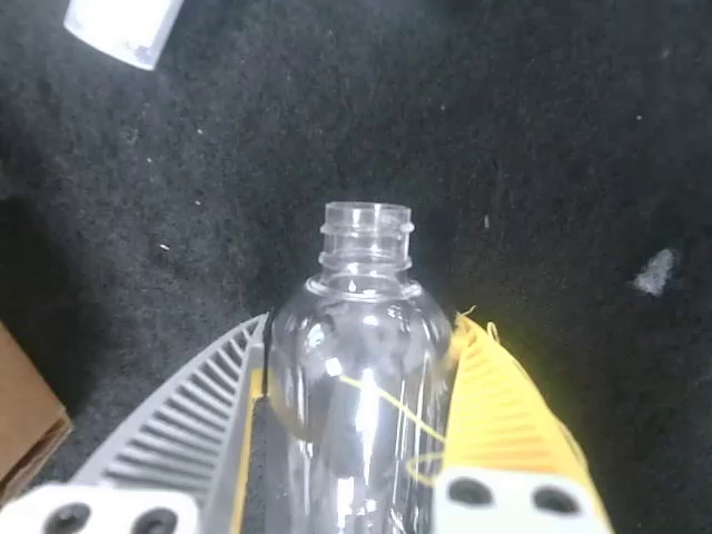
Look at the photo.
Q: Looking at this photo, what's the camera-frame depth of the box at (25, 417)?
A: Close to 12.6 centimeters.
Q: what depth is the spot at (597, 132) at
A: 12.3 centimeters or so.
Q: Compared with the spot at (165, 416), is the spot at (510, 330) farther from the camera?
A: yes
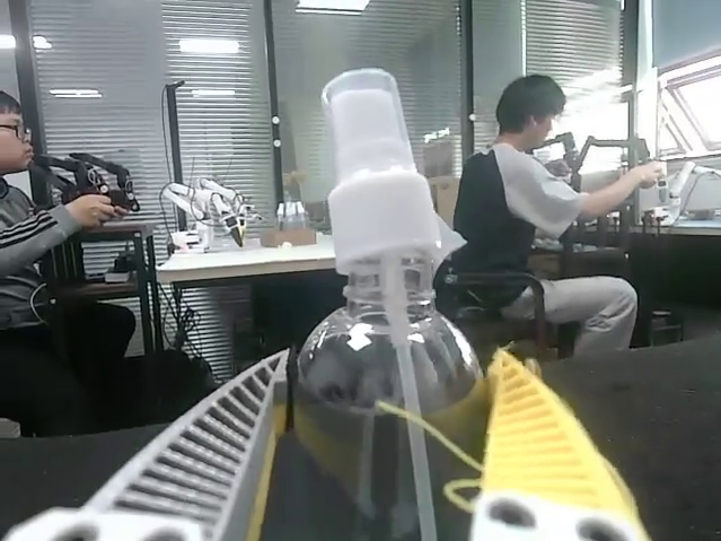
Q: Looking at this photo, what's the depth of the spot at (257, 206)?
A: Close to 251.9 centimeters.
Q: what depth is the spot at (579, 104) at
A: 294.5 centimeters or so.
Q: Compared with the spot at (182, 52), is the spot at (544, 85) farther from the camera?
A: no
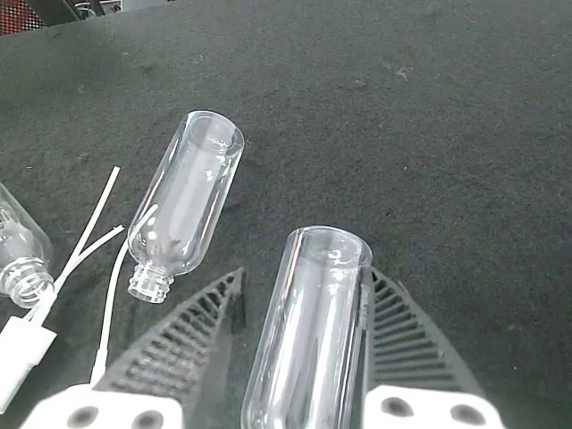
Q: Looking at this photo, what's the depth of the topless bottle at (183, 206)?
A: Close to 20.8 centimeters.
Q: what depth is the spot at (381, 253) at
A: 20.6 centimeters or so.
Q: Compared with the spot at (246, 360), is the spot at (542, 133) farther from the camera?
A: yes
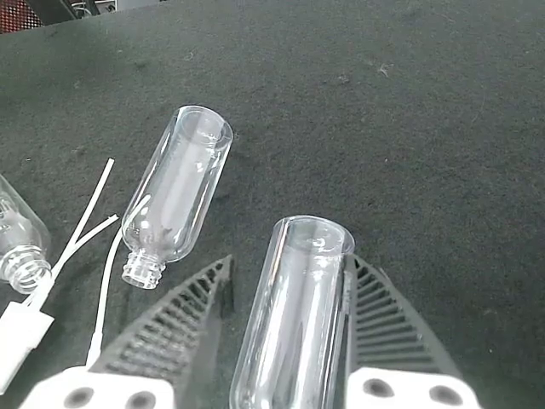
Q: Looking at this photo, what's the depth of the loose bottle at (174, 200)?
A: Close to 20.7 centimeters.
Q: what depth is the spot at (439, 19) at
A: 29.4 centimeters or so.
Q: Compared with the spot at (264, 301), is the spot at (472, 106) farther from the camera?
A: yes
